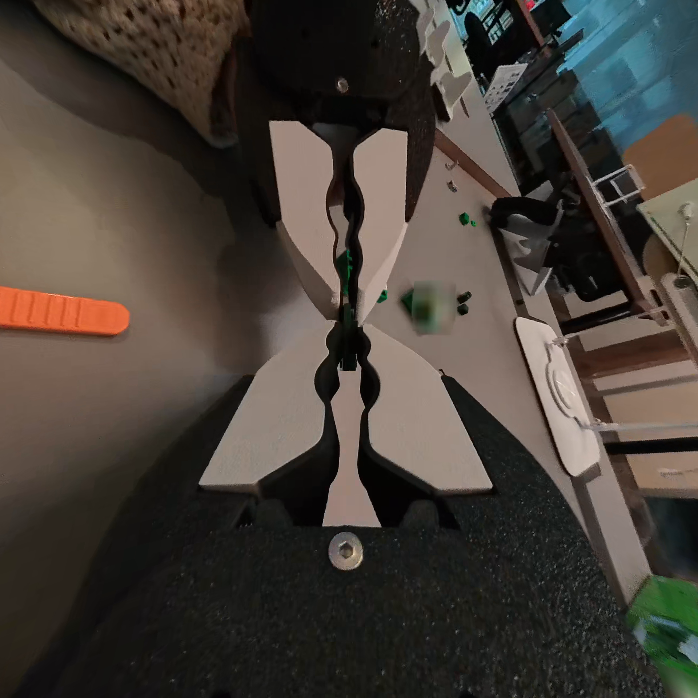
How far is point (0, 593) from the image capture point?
9.4 centimetres

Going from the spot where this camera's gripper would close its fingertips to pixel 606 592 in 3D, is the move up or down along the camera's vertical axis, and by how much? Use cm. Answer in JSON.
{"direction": "down", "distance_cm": 5.0}

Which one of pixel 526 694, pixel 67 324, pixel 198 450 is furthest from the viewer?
pixel 67 324

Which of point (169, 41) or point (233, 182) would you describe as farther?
point (233, 182)

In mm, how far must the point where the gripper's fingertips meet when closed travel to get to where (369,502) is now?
118

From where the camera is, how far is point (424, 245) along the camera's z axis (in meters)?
0.344

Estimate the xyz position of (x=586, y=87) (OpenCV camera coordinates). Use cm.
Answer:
(292.9, -322.9, 361.0)

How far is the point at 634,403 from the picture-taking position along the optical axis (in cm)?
290.3

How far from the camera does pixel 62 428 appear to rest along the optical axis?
11.5cm

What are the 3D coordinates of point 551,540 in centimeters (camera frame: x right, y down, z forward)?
(3.8, 3.6, 5.5)

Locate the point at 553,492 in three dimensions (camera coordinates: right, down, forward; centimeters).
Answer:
(4.4, 3.1, 6.2)

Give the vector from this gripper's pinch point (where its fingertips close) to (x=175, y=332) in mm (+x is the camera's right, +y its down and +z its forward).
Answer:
(-90, 1, 7)

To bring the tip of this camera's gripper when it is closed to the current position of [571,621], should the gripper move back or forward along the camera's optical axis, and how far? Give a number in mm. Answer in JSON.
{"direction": "back", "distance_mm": 101}

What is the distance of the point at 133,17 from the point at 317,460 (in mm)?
233

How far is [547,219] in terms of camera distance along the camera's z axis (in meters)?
0.475

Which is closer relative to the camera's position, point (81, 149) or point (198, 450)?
point (198, 450)

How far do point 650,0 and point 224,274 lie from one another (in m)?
5.818

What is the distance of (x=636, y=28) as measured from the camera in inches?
128.01

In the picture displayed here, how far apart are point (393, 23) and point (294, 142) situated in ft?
0.218

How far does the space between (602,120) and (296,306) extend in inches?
204.46

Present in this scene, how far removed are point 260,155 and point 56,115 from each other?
0.388ft

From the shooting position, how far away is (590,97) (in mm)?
3575

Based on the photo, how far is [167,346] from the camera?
0.480ft

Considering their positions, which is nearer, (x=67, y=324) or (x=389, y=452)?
(x=389, y=452)

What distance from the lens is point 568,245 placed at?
1545 millimetres

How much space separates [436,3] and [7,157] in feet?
3.749

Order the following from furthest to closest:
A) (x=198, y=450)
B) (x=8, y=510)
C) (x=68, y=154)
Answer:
(x=68, y=154)
(x=8, y=510)
(x=198, y=450)
